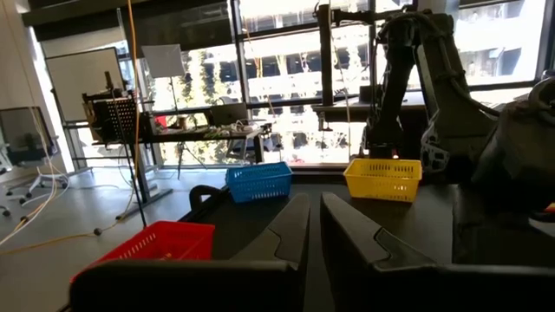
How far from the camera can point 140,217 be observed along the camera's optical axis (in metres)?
2.638

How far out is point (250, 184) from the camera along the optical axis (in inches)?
25.50

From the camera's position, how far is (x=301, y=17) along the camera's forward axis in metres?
2.963

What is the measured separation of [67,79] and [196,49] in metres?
1.719

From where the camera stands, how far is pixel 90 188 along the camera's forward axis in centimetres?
363.8

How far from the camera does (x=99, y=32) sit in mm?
3494

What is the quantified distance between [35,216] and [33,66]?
2056mm

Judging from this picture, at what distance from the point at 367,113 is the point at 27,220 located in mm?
3524

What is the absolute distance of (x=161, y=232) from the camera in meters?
0.453

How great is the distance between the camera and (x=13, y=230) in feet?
8.709

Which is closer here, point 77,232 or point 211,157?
point 77,232

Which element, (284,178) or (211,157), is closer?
(284,178)

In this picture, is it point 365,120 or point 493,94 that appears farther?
point 493,94

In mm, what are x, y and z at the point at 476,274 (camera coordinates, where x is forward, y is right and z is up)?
(33, 24, -14)

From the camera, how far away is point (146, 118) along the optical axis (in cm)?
223.6

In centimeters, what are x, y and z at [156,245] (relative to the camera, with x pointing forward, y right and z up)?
(44.4, -19.7, -13.9)

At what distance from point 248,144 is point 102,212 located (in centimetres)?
166.5

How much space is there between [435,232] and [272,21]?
307.6 centimetres

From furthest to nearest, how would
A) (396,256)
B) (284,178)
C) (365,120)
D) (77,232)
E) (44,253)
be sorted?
(77,232), (44,253), (365,120), (284,178), (396,256)

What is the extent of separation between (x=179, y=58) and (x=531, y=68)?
362.3 centimetres

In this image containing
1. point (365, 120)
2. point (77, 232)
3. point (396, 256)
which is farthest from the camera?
point (77, 232)

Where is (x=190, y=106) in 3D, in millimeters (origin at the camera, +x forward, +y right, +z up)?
(3524, -1129, 662)

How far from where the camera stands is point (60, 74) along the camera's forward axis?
3.496 meters
